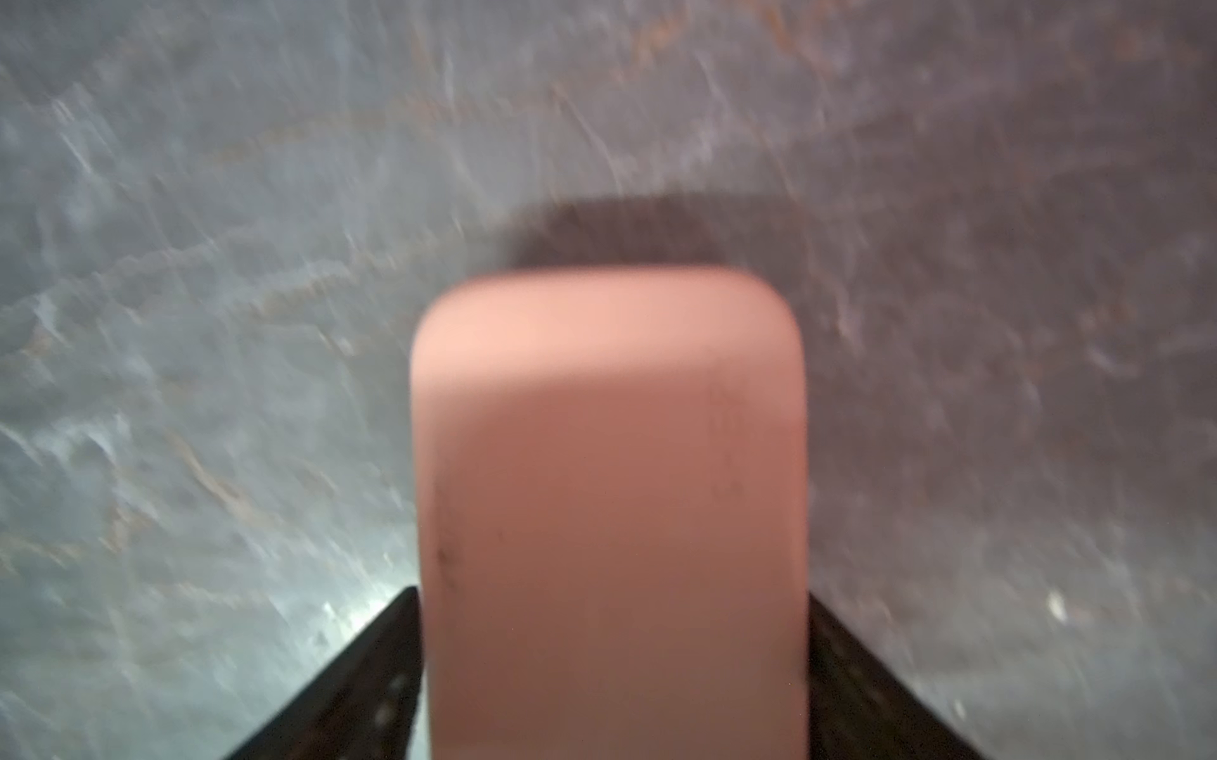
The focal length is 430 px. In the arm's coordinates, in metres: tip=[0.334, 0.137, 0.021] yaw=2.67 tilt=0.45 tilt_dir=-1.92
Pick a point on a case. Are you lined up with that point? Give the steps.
Case: pixel (609, 493)
Where the gripper would land: (603, 617)
Offset right in the image ≈ 0.002 m
Offset up in the image ≈ 0.031 m
Image right, in the arm's axes = (cos(yaw), sin(yaw)) = (cos(2.67), sin(2.67)) = (-0.891, 0.454)
Image up, in the arm's axes = (-sin(yaw), cos(yaw)) = (-0.454, -0.891)
Move = offset right × image right + offset up × image up = 0.002 × (-0.891, 0.454) + 0.031 × (-0.454, -0.891) = (-0.016, -0.027) m
Target = tip + move = (0.334, 0.137) + (-0.016, -0.027) = (0.318, 0.110) m
Length of the move = √((-0.016)² + (-0.027)²) = 0.031 m
Lined up (within 0.02 m)? 0.031 ≥ 0.02, so no
